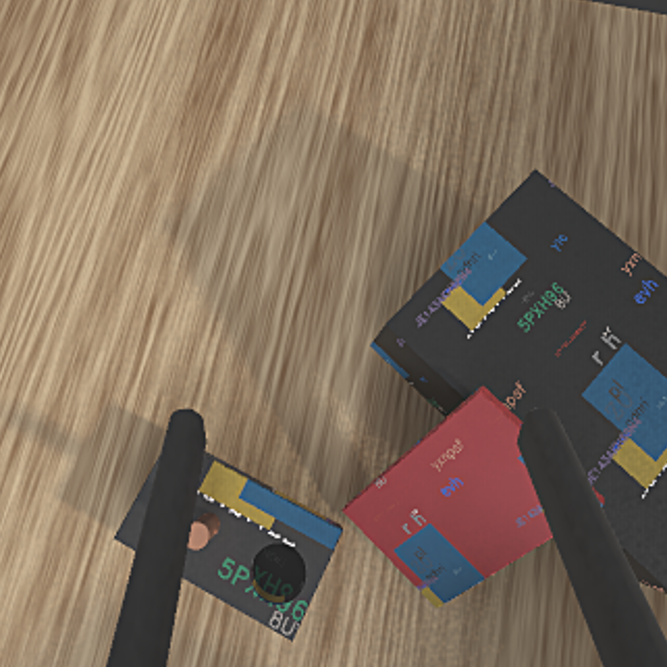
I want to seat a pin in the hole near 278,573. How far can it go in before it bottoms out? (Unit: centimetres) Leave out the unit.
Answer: 1.3
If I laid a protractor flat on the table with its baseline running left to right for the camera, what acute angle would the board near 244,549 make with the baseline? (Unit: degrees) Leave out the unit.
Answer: 27
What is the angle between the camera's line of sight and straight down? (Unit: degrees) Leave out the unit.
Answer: 11
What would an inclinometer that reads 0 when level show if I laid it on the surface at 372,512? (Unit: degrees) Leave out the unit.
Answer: 42
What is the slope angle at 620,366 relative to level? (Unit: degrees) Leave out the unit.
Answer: 0
